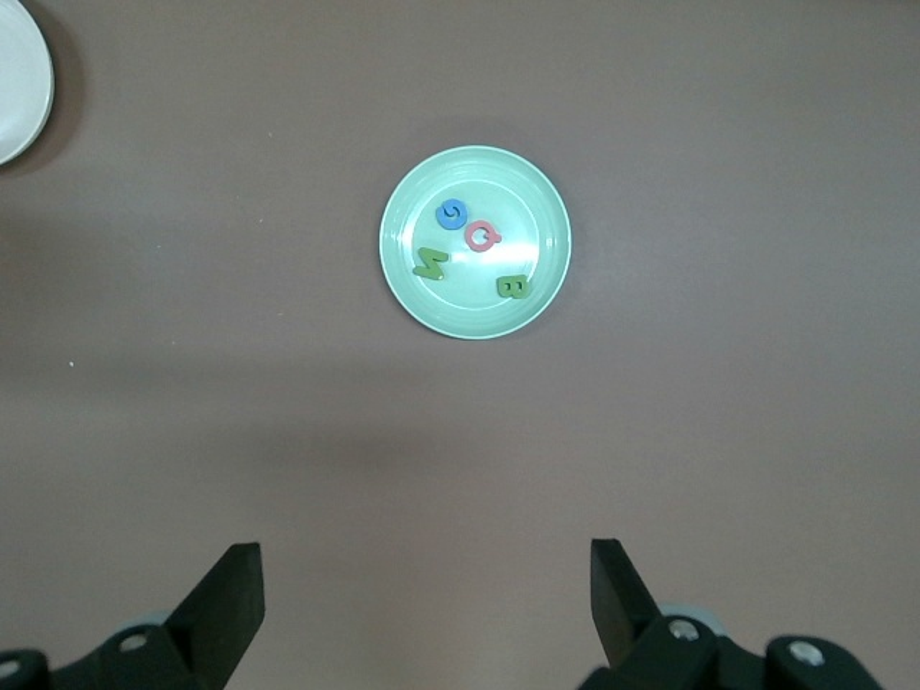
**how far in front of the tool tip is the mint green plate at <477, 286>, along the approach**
442 millimetres

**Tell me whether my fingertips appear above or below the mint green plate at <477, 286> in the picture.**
below

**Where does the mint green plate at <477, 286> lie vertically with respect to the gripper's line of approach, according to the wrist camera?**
up by 74 millimetres

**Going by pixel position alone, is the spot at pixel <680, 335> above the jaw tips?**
yes

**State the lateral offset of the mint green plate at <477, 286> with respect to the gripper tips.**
right by 30 millimetres

